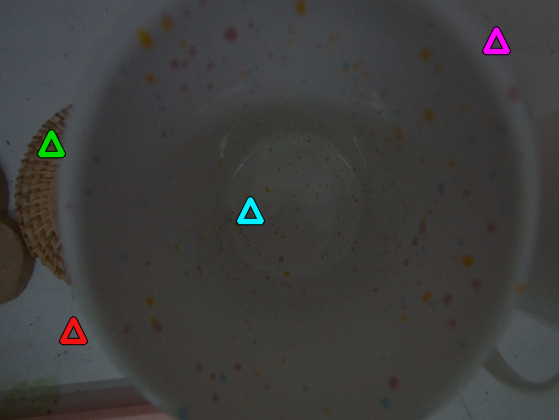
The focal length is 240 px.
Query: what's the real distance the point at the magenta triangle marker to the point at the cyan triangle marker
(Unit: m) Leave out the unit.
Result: 0.176
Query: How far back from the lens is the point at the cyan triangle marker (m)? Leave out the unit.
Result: 0.126
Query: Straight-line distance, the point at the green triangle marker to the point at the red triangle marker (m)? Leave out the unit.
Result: 0.105
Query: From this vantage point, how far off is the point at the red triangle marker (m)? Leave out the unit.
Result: 0.150
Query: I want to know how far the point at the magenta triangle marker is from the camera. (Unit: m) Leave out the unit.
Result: 0.139
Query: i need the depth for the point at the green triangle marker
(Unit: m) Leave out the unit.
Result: 0.142
